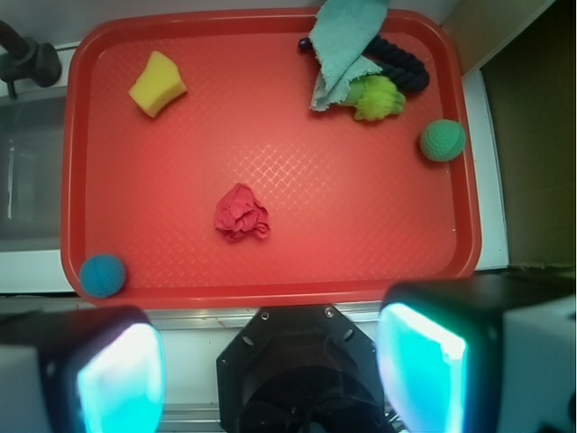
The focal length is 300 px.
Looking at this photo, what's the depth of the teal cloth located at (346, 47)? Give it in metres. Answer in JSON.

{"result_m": 0.271}

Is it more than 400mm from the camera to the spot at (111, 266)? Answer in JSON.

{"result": false}

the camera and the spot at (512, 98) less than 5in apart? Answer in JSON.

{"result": false}

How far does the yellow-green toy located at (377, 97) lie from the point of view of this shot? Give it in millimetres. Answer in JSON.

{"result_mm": 276}

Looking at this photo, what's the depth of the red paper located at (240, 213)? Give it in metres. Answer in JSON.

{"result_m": 0.254}

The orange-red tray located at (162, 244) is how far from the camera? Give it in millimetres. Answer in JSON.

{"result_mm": 291}

